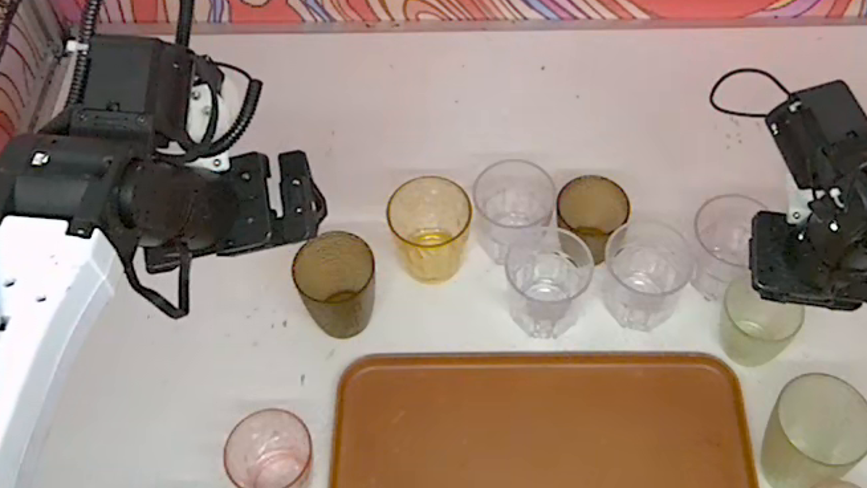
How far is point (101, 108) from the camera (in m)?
0.581
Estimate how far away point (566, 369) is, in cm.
94.0
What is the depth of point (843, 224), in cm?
63.8
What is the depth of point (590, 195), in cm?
98.4
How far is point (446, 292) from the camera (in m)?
0.989
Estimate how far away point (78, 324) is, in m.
0.493
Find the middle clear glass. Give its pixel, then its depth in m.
(648, 264), 0.969 m
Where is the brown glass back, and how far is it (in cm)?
(595, 207), 99.3 cm
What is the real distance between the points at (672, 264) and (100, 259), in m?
0.607
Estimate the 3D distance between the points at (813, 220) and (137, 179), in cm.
47.2
